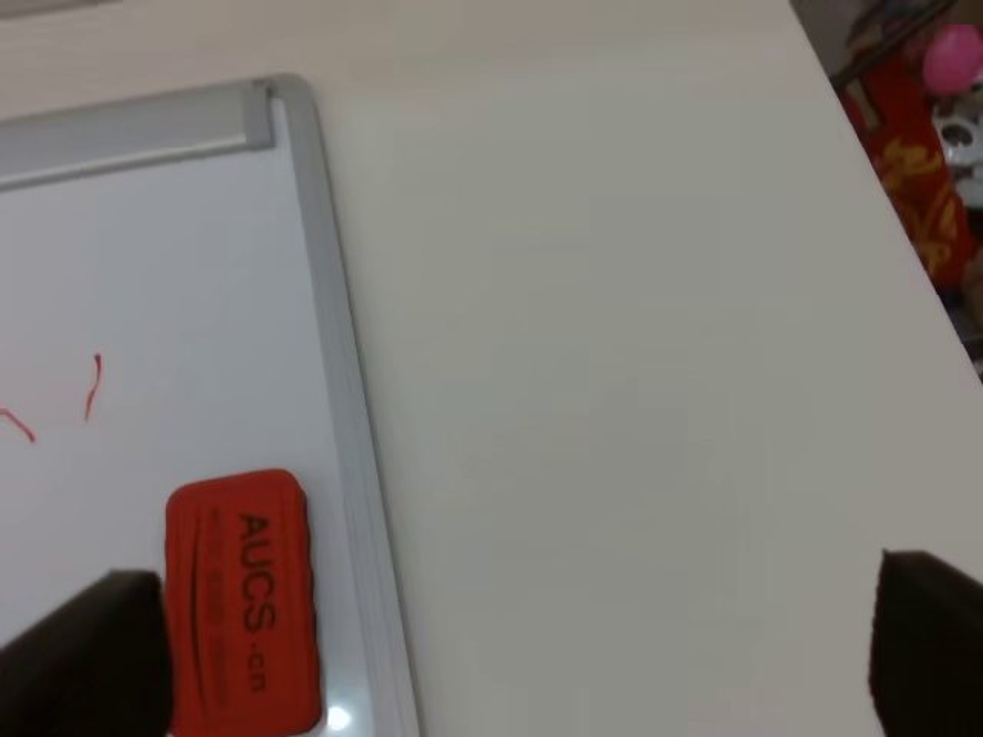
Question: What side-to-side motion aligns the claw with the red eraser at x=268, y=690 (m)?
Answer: left: 0.086 m

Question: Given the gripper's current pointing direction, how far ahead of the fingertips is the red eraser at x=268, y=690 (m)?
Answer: about 0.198 m

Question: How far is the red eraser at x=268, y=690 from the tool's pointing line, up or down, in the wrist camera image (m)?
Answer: down: 0.186 m

